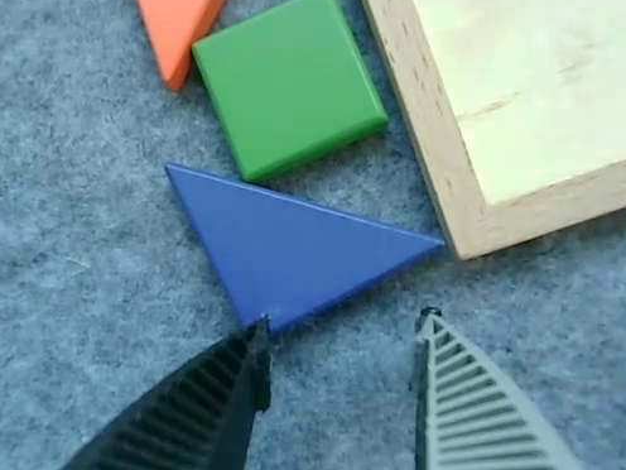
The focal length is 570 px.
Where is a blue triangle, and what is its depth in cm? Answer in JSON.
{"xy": [288, 257], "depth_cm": 12.4}
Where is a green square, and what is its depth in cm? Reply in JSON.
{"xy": [285, 73], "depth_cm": 12.7}
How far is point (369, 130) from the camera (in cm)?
12.6
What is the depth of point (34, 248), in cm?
13.9
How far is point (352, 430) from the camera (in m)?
0.128
